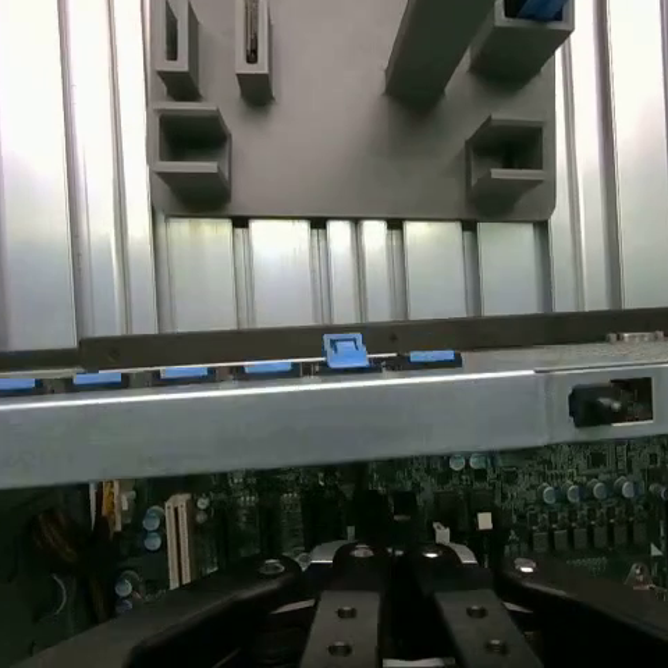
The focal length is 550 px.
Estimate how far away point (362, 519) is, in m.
0.264
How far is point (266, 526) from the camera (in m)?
0.261
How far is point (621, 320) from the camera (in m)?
0.280
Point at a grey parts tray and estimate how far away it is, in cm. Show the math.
Pixel: (333, 142)
Edges: (151, 105), (554, 111)
Size in pixels = √((554 - 151)² + (111 - 105)²) = 403 px
Real size ≈ 20.4 cm
Depth = focal length × real size / size in pixels = 550 × 20.4 / 403 = 27.8 cm
